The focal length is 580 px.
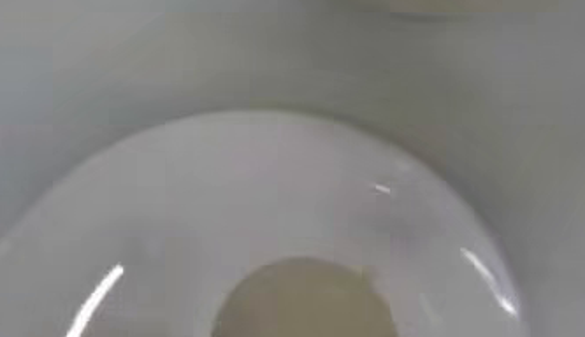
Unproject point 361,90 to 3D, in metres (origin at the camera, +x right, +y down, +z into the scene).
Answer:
(0.038, -0.043, 0.334)

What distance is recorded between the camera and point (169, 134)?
0.281 meters

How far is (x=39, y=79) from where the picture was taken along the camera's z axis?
0.960 ft

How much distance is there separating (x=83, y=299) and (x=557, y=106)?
0.981 ft

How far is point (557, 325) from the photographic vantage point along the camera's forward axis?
1.167 ft

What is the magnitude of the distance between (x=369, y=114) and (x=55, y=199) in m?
0.174

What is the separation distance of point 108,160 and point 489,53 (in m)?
0.230

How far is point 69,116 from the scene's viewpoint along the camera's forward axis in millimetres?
295

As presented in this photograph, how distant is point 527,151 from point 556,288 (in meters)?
0.087

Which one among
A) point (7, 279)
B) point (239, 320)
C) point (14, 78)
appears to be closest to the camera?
point (239, 320)

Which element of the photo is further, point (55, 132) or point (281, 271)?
point (55, 132)

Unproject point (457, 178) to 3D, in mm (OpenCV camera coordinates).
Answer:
(97, 6, 345)

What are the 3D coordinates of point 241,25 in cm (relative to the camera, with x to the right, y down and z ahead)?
(-2.8, -7.6, 32.0)

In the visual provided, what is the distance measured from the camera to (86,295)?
11.10 inches

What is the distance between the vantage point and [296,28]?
328 millimetres

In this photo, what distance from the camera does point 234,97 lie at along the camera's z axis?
12.46 inches

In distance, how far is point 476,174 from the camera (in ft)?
1.143

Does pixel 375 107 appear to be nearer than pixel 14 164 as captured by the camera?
No

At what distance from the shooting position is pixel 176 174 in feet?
0.942

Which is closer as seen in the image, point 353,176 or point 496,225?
point 353,176

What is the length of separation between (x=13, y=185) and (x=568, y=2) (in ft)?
1.113

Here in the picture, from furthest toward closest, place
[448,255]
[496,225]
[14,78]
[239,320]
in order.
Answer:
[496,225]
[448,255]
[14,78]
[239,320]

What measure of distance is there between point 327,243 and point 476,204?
0.321ft
